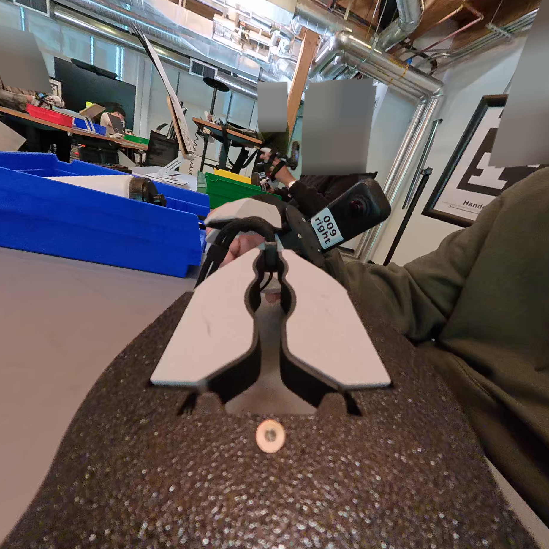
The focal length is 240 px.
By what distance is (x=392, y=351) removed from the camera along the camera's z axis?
2.83 inches

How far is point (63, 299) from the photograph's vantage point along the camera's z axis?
0.825ft

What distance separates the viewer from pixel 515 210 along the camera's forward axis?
30.8cm

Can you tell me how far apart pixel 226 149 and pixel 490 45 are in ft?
10.715

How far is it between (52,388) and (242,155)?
10.722 ft

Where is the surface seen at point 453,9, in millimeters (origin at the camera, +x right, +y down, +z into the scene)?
(1879, -2784, 2495)

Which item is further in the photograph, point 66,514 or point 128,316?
point 128,316

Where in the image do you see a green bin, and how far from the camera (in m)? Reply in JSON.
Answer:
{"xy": [231, 189], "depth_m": 0.811}

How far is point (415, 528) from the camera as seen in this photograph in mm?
39

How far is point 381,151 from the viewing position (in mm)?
3803

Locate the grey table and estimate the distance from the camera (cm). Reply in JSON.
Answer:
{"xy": [64, 320], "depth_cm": 22.7}

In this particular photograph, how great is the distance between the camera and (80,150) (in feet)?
2.042

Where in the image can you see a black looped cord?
(249,229)

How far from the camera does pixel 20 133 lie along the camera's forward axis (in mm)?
2441

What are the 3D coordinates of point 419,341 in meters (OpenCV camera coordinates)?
(0.239, 0.109, 0.397)

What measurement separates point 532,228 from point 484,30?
4.281 metres

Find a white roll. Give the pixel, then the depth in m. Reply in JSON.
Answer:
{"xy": [95, 183], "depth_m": 0.302}

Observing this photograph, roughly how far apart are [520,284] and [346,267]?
0.204 meters

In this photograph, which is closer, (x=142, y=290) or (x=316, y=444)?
(x=316, y=444)

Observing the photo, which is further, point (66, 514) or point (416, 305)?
point (416, 305)

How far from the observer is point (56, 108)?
2818mm

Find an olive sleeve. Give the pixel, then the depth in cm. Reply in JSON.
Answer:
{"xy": [449, 295], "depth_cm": 36.2}
